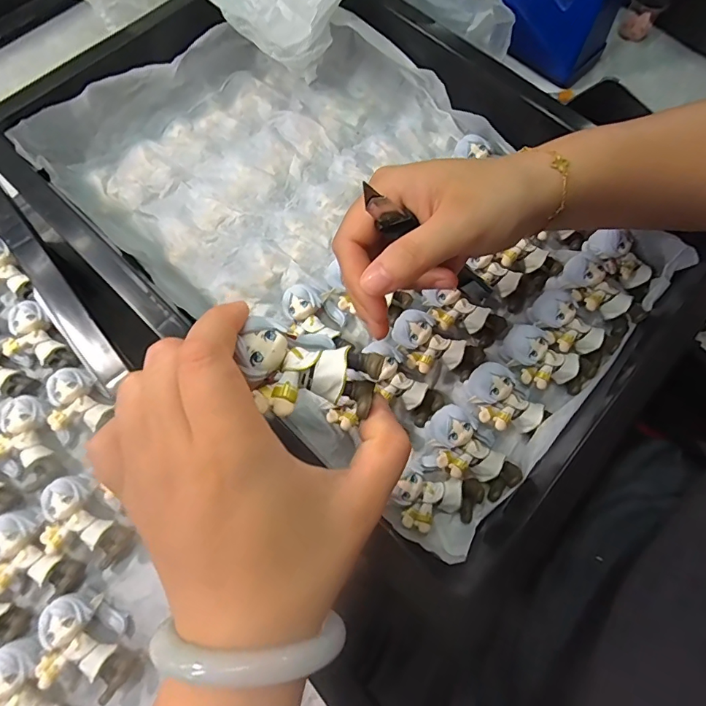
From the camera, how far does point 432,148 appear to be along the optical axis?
0.371 meters

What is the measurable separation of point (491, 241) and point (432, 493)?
0.156 metres

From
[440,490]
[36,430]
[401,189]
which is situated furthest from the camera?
[36,430]

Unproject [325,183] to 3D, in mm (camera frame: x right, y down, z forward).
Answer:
(-22, -140, 361)

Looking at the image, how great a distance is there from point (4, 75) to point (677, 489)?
2.461 feet

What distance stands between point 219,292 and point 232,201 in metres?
0.078

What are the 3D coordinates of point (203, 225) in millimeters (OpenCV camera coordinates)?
(-117, -101, 352)

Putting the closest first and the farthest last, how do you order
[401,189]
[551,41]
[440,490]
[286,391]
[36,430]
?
[286,391], [401,189], [440,490], [36,430], [551,41]

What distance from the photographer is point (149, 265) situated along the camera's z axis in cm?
35.4

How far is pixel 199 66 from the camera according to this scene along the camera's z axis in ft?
1.230

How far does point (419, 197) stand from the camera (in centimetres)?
19.5

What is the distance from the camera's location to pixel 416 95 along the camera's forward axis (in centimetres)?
37.2

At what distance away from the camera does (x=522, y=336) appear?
11.47 inches

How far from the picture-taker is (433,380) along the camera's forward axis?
31.8 centimetres

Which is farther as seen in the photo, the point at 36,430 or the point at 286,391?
the point at 36,430

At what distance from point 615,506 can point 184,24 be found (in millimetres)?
536

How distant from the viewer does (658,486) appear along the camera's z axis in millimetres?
415

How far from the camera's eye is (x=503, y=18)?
0.366 meters

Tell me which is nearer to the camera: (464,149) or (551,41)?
(464,149)

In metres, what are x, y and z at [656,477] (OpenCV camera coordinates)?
(0.286, 0.116, 0.423)

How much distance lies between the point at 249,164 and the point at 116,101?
0.366 ft

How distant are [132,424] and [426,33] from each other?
13.67 inches

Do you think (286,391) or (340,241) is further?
(340,241)
